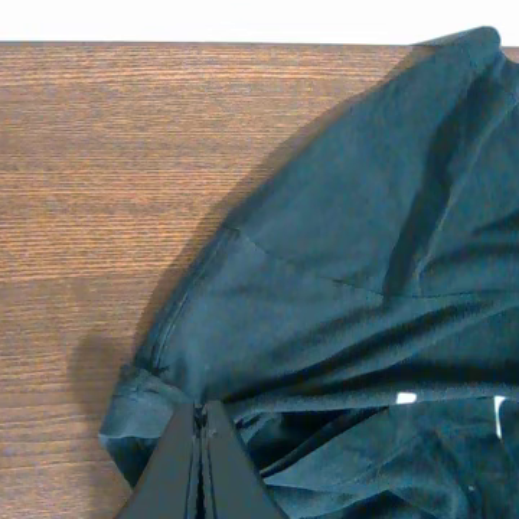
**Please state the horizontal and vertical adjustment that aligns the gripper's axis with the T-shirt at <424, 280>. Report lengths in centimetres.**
Right by 13.7 cm; down by 6.7 cm

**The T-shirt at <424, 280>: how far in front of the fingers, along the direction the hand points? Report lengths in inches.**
7.3 in

